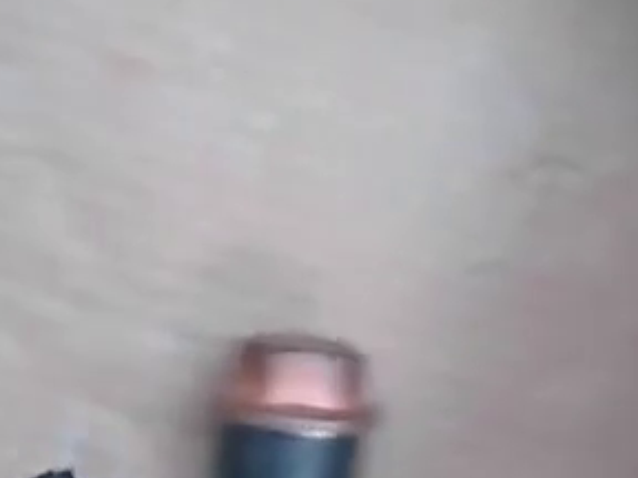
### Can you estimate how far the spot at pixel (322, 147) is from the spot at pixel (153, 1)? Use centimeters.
approximately 3 cm

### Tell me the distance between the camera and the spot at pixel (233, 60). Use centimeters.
approximately 13 cm

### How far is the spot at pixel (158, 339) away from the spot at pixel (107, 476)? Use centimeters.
approximately 2 cm

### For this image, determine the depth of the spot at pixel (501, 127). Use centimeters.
approximately 14 cm

